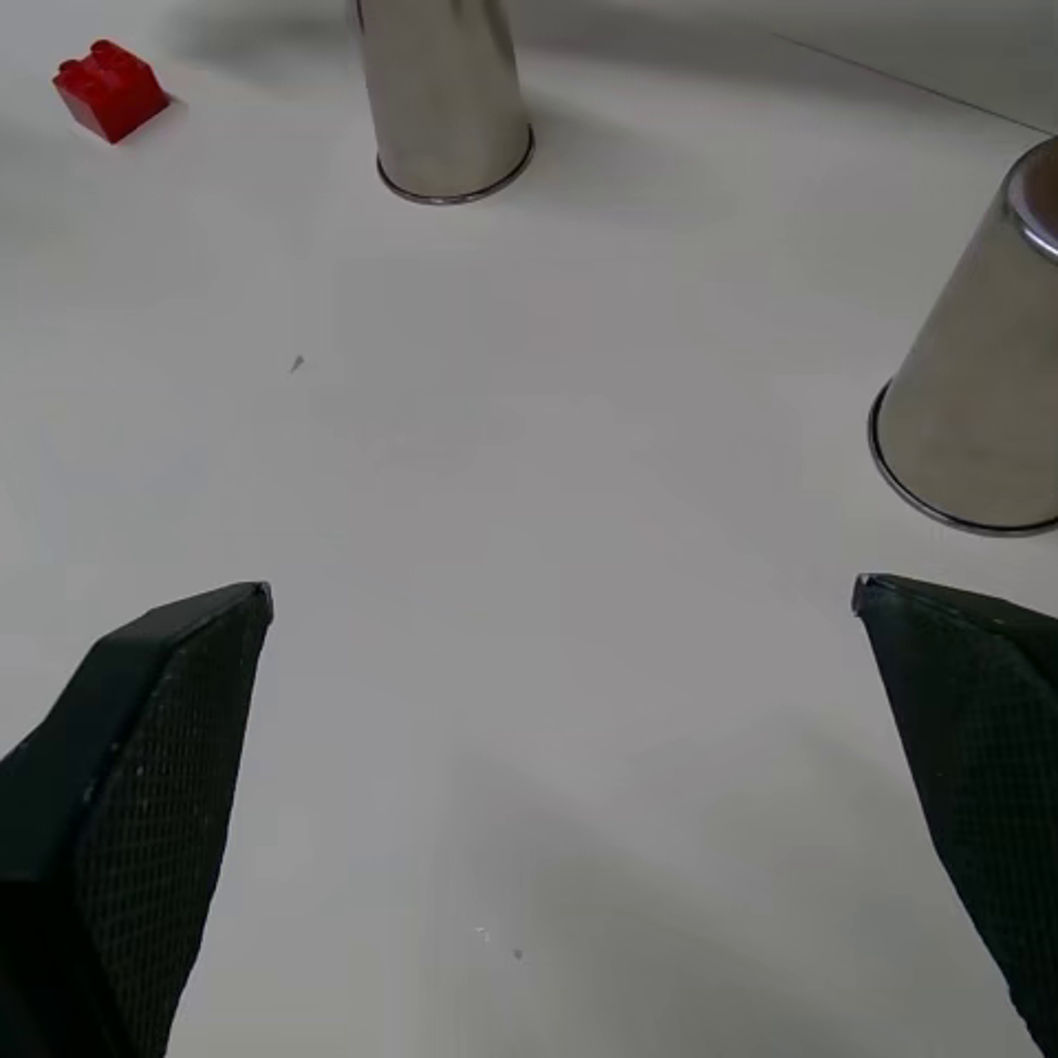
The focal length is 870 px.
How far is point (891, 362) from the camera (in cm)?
25.2
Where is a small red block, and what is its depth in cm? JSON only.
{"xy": [109, 89], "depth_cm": 35.3}
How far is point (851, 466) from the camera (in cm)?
23.7
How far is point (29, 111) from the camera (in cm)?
38.2
